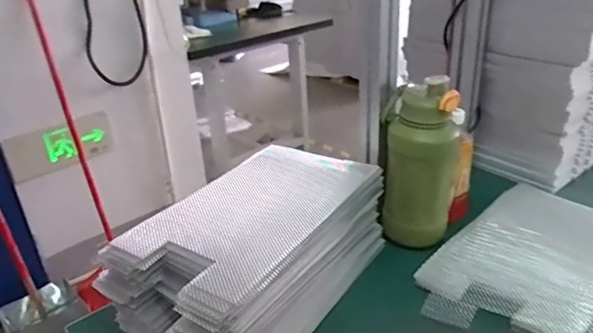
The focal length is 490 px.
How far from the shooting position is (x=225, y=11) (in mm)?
2362

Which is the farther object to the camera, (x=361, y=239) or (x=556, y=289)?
(x=361, y=239)

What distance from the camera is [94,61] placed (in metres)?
1.59

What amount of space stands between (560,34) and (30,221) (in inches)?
62.19

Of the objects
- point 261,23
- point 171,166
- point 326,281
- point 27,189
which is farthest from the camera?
point 261,23

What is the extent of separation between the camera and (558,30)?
30.17 inches

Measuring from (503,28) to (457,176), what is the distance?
269 mm

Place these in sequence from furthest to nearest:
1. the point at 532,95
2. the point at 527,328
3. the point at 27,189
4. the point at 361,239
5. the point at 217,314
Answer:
1. the point at 27,189
2. the point at 532,95
3. the point at 361,239
4. the point at 527,328
5. the point at 217,314

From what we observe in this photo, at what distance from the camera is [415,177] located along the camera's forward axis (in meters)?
0.69

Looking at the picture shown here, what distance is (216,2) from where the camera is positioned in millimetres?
2307

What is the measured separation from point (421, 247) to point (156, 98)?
1.34 metres

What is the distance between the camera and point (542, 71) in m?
0.81

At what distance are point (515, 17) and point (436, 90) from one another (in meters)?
0.27

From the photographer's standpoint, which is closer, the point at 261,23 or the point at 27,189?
the point at 27,189

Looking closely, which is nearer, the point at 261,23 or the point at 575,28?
the point at 575,28

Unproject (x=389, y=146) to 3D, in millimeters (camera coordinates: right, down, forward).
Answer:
(137, -29, 727)

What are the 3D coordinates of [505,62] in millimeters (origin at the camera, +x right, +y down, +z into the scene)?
(358, -178, 845)

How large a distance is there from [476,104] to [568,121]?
0.15 m

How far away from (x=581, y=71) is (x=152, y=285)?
711 mm

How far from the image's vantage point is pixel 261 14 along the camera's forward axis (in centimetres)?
252.8

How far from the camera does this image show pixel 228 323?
0.49 meters

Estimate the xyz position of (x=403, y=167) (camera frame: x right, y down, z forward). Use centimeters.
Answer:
(15.2, 0.2, 70.1)

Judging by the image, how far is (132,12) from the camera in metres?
1.66
